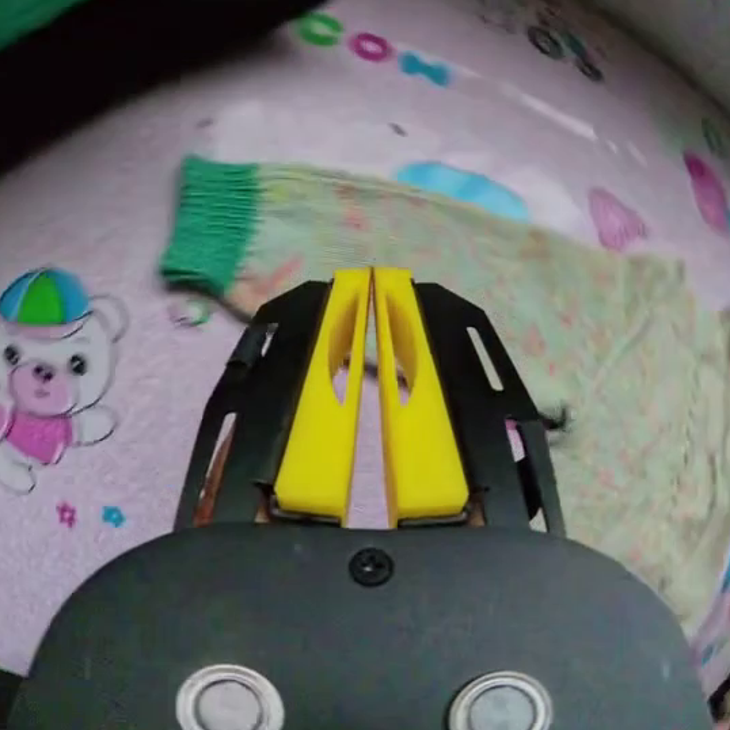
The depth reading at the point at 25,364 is 17 cm.
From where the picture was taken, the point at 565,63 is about 30 cm away.
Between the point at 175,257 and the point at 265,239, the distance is 5 cm.
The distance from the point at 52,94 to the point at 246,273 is 17 cm.
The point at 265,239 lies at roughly 21 cm from the camera.
